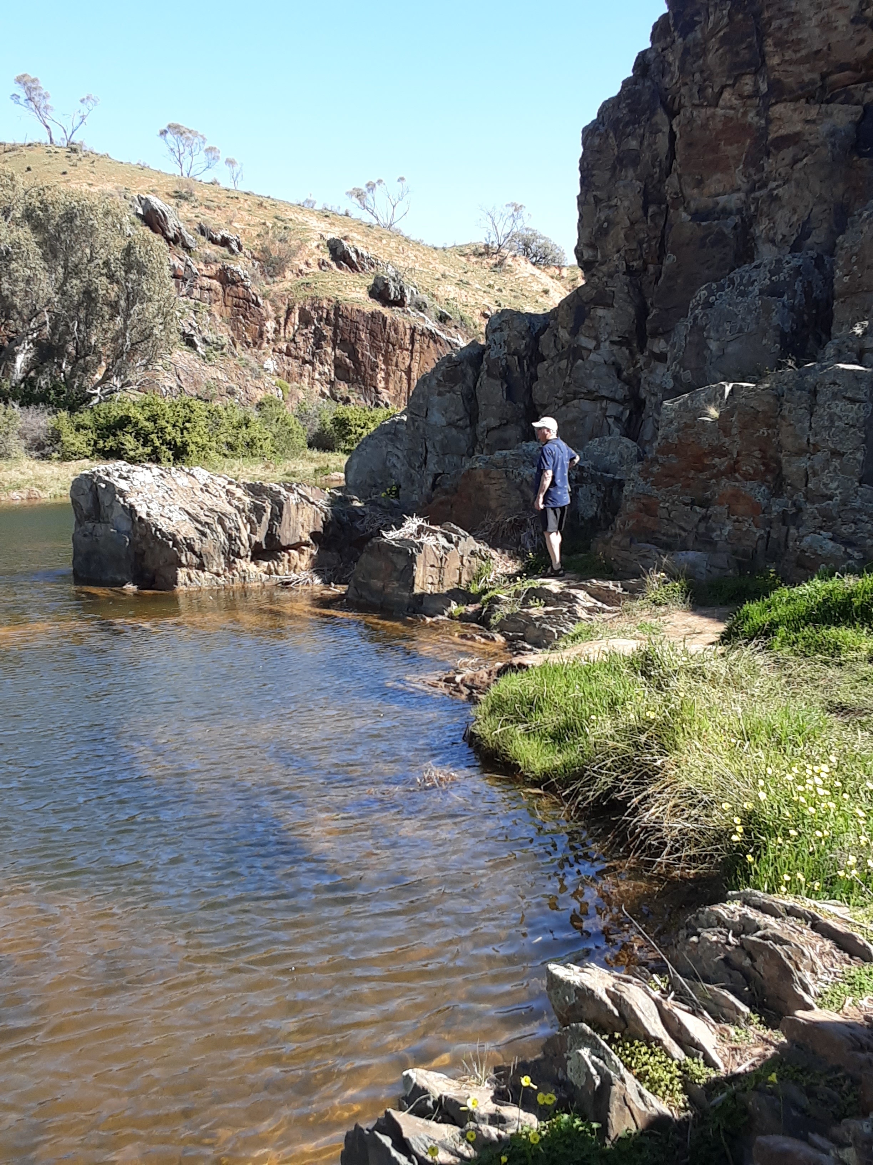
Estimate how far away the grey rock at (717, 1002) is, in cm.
326.6
